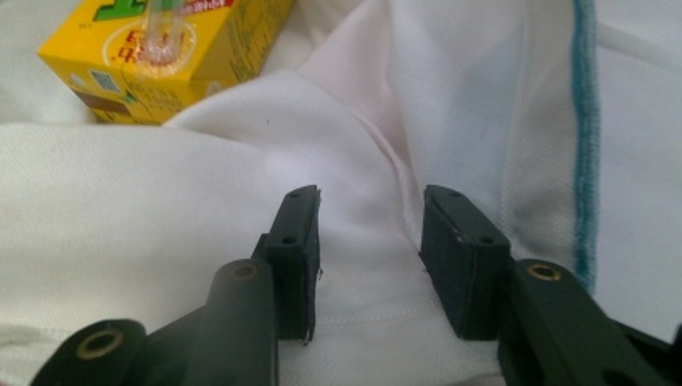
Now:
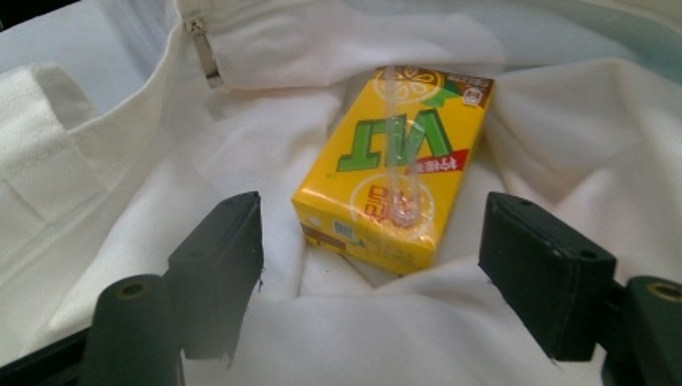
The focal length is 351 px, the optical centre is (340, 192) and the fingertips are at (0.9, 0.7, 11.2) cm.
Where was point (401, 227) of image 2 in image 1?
[157, 64]
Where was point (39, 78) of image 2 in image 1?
out of view
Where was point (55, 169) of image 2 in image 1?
out of view
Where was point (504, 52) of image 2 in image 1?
out of view
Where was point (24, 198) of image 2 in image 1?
out of view
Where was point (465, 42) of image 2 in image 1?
out of view
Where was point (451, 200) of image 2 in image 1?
[214, 34]
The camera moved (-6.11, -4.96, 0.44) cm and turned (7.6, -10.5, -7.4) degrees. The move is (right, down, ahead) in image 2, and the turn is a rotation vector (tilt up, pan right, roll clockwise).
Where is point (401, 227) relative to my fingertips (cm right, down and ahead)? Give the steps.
Same point in image 1: (157, 64)
Lens distortion: small
With the camera's turn undone = (157, 64) rotated by (-7.6, 10.5, 7.4) degrees = (251, 105)
Disparity in x = 251 − 401 = -150 px
Pixels from centre = 251 − 340 = -89 px
Depth = (focal length × move right − pixels from centre × move ahead) / disparity = (351 × (-6.11) − (-89) × 0.44) / (-150) = (-2144.61 − (-39.16)) / (-150) = -2105.45 / (-150) = 14.0 cm
Right of the camera = (x − centre x) × depth / focal length = (401 − 340) × 14.0 / 351 = 2.4 cm
Down from the camera = (y − centre y) × depth / focal length = (227 − 192) × 14.0 / 351 = 1.4 cm
Offset = (right, down, depth) − fingertips = (2.4, 1.4, 14.0) − (0.9, 0.7, 11.2) = (1.5, 0.7, 2.8) cm
Would the fingertips close on that exact spot? no
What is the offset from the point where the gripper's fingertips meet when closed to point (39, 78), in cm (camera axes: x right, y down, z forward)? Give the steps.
Same point in image 1: out of view, so can't triangulate
Estimated depth ≈ 14.5 cm
Right of the camera ≈ -12.6 cm
Down from the camera ≈ -4.8 cm
Offset = (right, down, depth) − fingertips = (-12.6, -4.8, 14.5) − (0.9, 0.7, 11.2) = (-13.5, -5.5, 3.3) cm
Would the fingertips close on that exact spot? no
